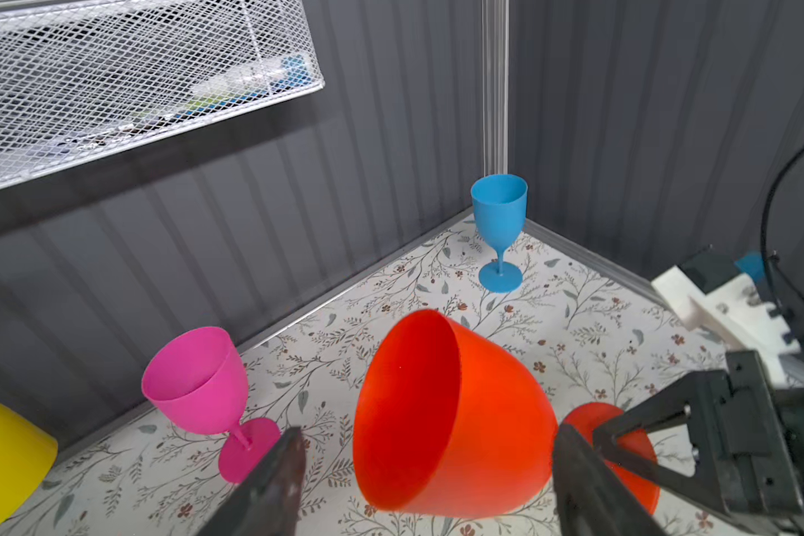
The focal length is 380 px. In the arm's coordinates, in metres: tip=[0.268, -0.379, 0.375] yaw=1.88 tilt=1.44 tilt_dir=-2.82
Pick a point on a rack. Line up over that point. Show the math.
Rack: pixel (30, 90)
Going straight down, the gripper lands: below the image
Gap right in the image ~ -0.325 m
Gap up in the image ~ 0.276 m
Image right, in the arm's axes = (cos(yaw), sin(yaw)) = (cos(1.88), sin(1.88)) = (-0.304, 0.953)
Image up, in the arm's axes = (-sin(yaw), cos(yaw)) = (-0.953, -0.304)
Move = gap right * image right + gap up * image up = -0.325 * (-0.304, 0.953) + 0.276 * (-0.953, -0.304) = (-0.164, -0.394) m
Goal = tip + move = (0.268, -0.379) + (-0.164, -0.394) = (0.104, -0.773) m
Length of the move = sqrt((-0.164)**2 + (-0.394)**2) = 0.427 m
Lined up already (within 0.02 m)? 0.427 >= 0.02, so no
